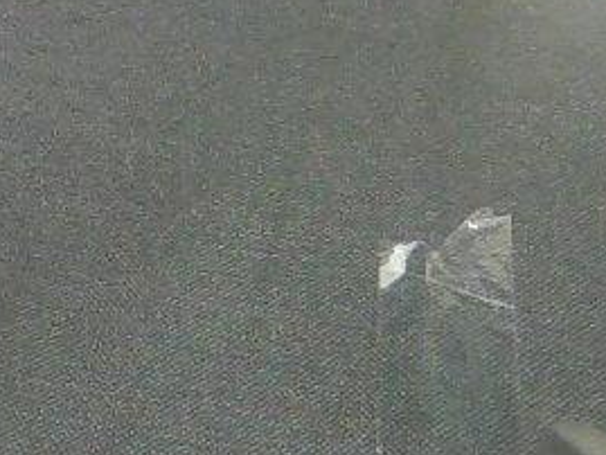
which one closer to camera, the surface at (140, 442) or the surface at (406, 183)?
surface at (140, 442)

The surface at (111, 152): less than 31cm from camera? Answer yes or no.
no

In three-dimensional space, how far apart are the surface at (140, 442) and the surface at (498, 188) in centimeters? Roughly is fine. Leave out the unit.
16

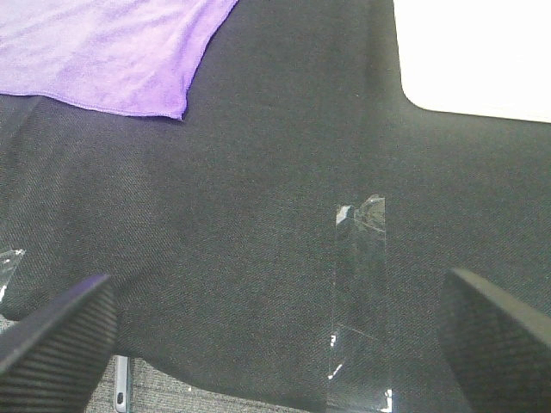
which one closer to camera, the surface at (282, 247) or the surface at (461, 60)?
surface at (282, 247)

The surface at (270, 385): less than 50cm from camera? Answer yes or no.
yes

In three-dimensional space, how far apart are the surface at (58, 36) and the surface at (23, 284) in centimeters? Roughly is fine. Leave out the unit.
30

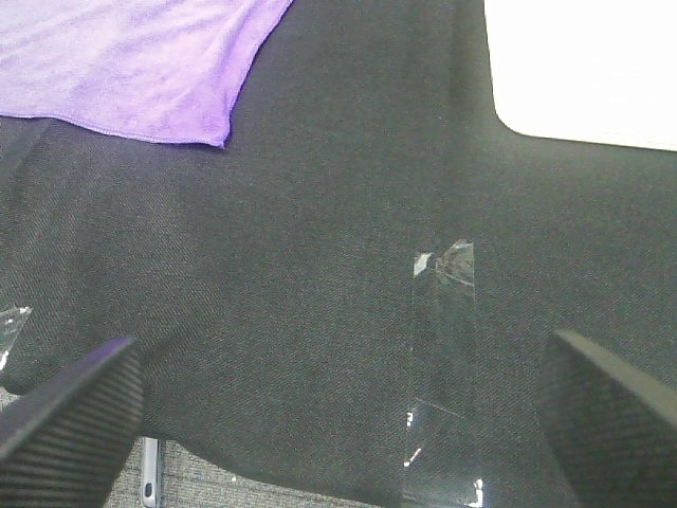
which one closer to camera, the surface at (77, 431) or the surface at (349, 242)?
surface at (77, 431)

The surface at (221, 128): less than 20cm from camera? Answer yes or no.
no

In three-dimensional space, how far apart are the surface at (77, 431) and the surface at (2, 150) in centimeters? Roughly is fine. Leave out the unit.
43

